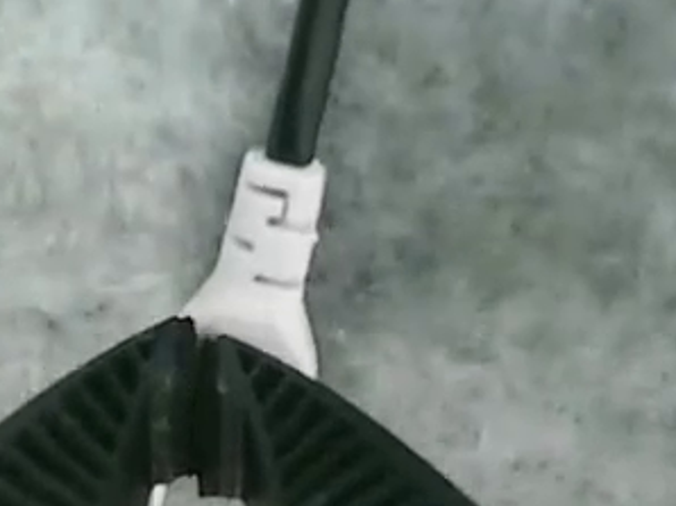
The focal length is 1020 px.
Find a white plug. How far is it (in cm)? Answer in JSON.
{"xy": [268, 243], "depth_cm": 11.8}
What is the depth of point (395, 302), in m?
0.125
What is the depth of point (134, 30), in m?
0.111
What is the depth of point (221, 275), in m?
0.120
